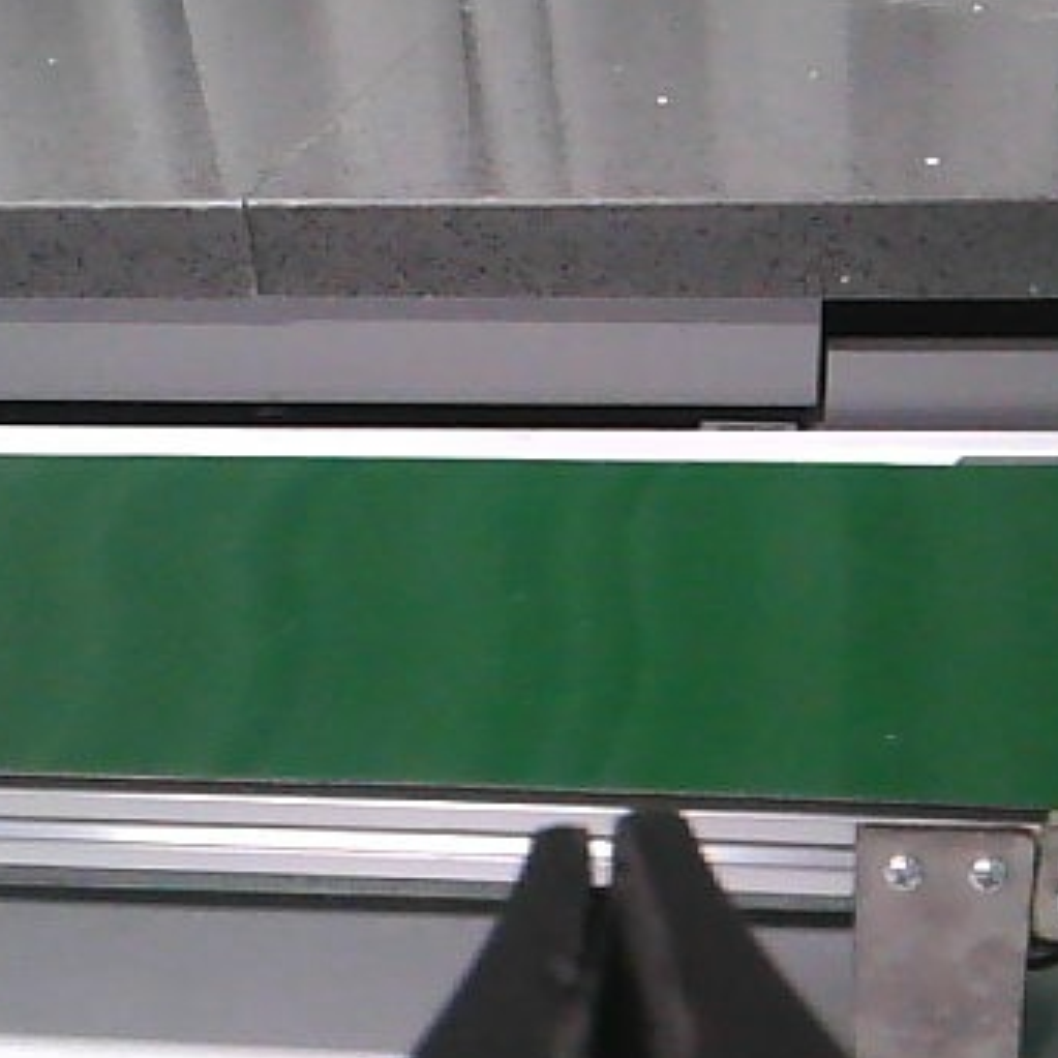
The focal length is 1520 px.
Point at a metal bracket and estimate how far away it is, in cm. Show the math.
Pixel: (938, 888)
Opposite edges: (854, 953), (1025, 962)
Span in pixels = sqrt((1025 - 854)**2 + (962 - 953)**2) = 171 px
Actual span ~ 3.3 cm
Depth = focal length * actual span / span in pixels = 1520 * 3.3 / 171 = 29.3 cm
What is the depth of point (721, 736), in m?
0.313
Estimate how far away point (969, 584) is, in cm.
36.3
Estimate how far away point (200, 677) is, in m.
0.340
